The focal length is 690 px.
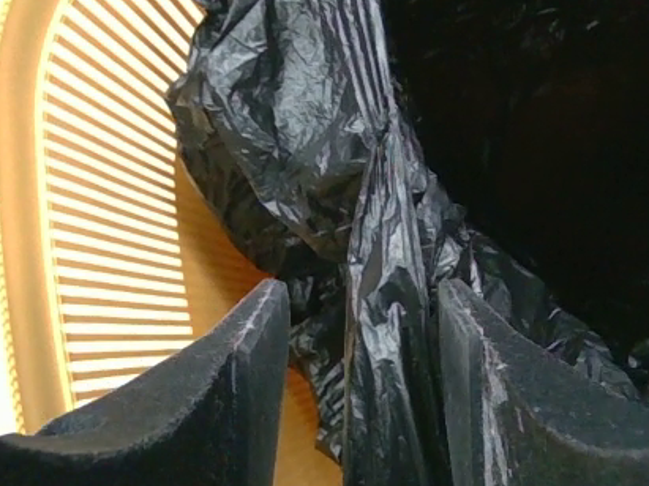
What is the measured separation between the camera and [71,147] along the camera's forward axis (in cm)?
21.1

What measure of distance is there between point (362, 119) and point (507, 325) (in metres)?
0.066

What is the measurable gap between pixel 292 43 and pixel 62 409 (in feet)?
0.368

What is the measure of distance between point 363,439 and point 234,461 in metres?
0.059

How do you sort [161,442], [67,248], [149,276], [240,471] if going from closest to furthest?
[161,442]
[240,471]
[67,248]
[149,276]

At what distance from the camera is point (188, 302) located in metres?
0.234

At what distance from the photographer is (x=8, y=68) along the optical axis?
198 mm

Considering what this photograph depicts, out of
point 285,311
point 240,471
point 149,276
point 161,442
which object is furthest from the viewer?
point 149,276

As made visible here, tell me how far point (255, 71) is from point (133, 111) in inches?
2.74

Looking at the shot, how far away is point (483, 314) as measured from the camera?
118mm

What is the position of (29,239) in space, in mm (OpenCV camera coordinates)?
(-81, -1, 195)

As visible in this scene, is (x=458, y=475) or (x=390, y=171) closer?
(x=458, y=475)

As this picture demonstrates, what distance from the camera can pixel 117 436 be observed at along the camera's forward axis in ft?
0.227

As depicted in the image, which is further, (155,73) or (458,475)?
(155,73)

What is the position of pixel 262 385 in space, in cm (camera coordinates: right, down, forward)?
(-0.8, 2.0, 9.8)

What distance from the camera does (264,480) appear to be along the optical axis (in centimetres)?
10.7

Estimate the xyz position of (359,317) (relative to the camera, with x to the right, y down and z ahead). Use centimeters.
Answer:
(0.7, 1.5, 13.8)

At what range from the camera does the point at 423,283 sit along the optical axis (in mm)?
142

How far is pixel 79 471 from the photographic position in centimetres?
4.5

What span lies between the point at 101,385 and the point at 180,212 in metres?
0.067

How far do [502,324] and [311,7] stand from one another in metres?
0.094

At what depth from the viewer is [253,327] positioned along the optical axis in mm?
112

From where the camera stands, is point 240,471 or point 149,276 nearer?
point 240,471
